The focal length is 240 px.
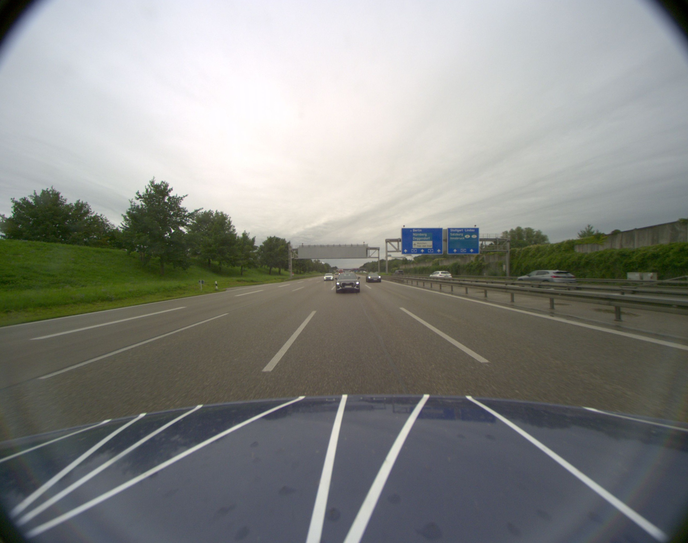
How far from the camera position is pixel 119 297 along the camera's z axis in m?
17.2

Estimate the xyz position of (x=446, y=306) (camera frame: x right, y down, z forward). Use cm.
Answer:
(435, 140, 1038)

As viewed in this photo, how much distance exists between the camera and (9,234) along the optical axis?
31.4 metres

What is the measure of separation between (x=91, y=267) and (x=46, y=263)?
3319mm

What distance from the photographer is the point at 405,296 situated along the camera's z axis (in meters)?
14.8

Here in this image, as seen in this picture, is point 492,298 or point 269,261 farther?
point 269,261

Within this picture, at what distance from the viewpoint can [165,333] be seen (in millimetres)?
7166

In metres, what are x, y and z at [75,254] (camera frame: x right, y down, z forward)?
(-30.98, -2.30, 27.73)

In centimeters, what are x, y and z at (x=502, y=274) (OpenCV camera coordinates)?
(3482, 8, 5369)

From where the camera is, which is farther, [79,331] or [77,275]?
[77,275]

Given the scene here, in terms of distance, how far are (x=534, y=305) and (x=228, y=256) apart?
47.3m

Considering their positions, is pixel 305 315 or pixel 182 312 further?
pixel 182 312

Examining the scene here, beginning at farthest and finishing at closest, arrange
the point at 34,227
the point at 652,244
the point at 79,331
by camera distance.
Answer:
the point at 34,227, the point at 652,244, the point at 79,331

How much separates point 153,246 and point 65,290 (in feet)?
45.1

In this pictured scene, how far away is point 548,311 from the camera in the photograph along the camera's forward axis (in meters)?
8.62

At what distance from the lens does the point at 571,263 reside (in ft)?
115

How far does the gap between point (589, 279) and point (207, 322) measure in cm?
2185

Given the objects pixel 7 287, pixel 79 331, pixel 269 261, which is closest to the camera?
pixel 79 331

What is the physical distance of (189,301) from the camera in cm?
1635

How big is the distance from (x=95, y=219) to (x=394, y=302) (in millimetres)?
52158

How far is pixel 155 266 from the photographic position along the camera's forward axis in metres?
35.8

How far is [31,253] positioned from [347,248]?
53674 mm

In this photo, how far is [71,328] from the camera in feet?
28.1
